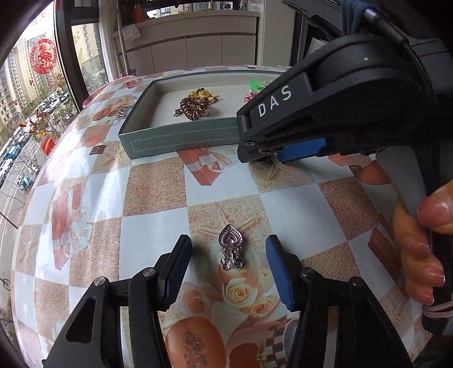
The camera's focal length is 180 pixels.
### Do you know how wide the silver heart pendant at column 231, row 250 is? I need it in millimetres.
17 millimetres

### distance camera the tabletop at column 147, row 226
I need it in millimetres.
135 millimetres

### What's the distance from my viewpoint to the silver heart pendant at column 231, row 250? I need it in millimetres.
118 millimetres

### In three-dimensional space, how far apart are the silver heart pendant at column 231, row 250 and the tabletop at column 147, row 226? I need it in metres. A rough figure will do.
0.07 metres

